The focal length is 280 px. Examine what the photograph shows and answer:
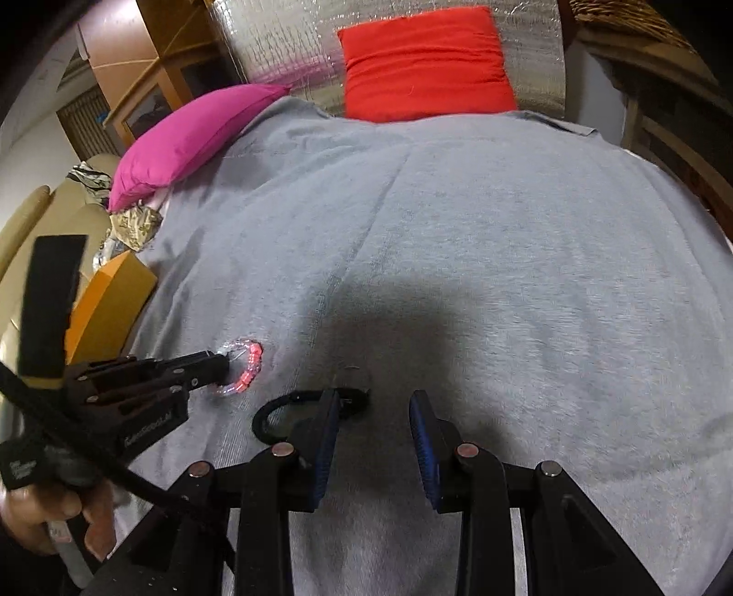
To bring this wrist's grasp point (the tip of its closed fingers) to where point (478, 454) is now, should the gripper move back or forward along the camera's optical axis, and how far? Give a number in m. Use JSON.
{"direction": "back", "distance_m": 0.060}

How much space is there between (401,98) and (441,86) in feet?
0.30

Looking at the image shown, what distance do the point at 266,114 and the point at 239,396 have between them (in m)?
0.56

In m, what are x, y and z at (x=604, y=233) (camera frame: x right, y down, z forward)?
(0.187, -0.072, 0.160)

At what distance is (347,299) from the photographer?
0.588 ft

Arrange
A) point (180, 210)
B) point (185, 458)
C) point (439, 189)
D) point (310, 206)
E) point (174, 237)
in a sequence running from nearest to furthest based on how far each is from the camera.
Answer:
point (185, 458) < point (439, 189) < point (310, 206) < point (174, 237) < point (180, 210)

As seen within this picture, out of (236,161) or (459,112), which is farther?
(459,112)

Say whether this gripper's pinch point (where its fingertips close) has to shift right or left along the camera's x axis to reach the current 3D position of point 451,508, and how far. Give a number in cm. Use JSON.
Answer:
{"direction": "right", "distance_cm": 1.9}

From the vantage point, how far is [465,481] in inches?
2.45

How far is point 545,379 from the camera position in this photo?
0.396 ft

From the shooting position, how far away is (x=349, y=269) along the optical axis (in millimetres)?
195

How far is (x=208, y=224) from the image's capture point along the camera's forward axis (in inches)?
13.63

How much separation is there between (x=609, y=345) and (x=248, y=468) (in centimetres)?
18.0

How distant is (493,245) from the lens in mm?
177

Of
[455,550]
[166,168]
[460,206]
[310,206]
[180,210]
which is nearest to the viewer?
[455,550]

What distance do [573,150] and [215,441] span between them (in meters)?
0.49

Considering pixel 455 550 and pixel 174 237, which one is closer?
pixel 455 550

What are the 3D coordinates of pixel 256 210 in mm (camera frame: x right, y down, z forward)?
(-146, -141, 314)

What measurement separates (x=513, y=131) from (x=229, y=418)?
18.56 inches

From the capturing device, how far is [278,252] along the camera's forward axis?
237 millimetres

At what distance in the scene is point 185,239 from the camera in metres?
0.35

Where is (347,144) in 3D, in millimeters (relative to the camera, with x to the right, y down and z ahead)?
(-37, -270, 364)

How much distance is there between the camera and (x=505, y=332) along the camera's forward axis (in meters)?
0.14

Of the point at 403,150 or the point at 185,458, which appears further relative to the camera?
the point at 403,150

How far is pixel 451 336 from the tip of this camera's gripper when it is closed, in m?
0.05

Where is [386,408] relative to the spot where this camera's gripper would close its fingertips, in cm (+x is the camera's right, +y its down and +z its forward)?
(0.6, 0.6, 0.5)

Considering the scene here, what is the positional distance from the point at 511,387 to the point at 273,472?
0.368 ft
